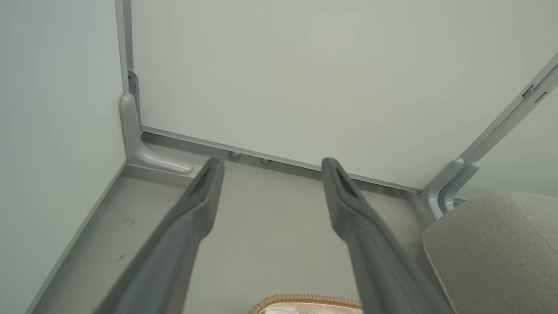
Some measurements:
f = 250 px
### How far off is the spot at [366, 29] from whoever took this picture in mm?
501 mm

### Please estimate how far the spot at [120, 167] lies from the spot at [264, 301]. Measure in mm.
415 mm

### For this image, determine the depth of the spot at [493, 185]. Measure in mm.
848 mm

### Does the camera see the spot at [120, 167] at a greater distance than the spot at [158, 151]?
no

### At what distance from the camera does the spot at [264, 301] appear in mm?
365 mm

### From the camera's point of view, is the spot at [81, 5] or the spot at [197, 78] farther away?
the spot at [197, 78]

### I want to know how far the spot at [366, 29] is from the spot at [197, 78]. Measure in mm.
387 mm

